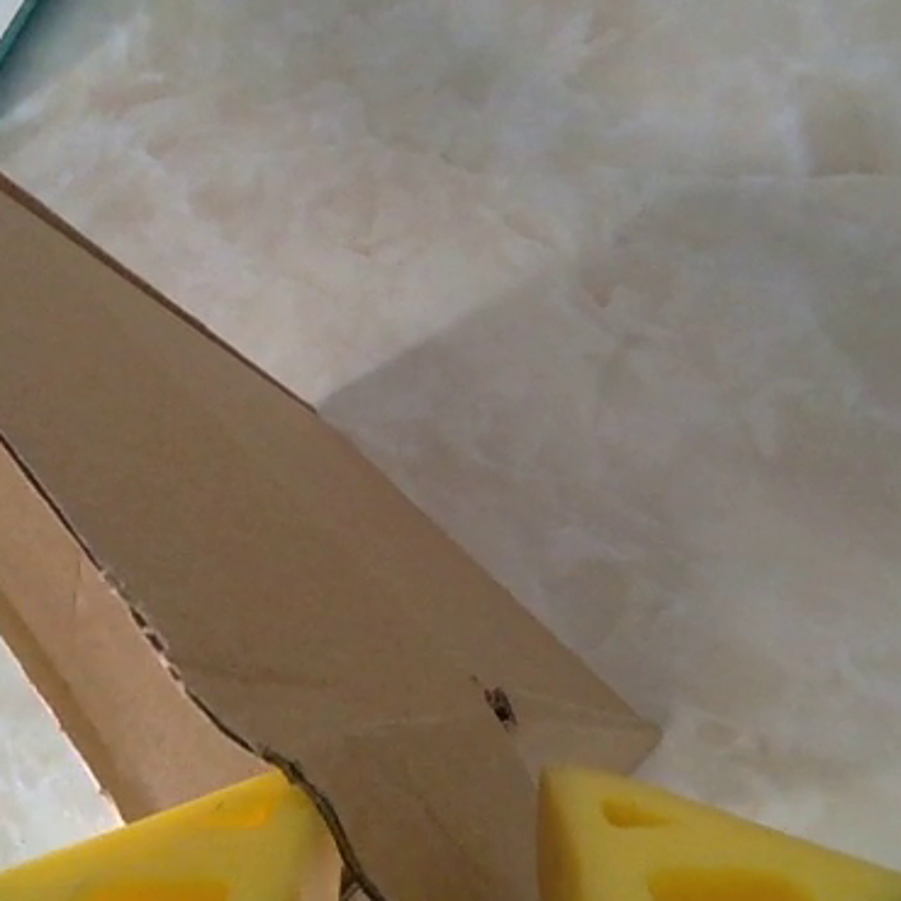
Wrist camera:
To grab the brown cardboard box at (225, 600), do I steer left or right?
My answer: left.

What's the range from the camera to the brown cardboard box?
3.9 inches, roughly.

Where is the brown cardboard box vertically relative to where my hand is pointing, in the wrist camera image?
Roughly 0.6 inches up.

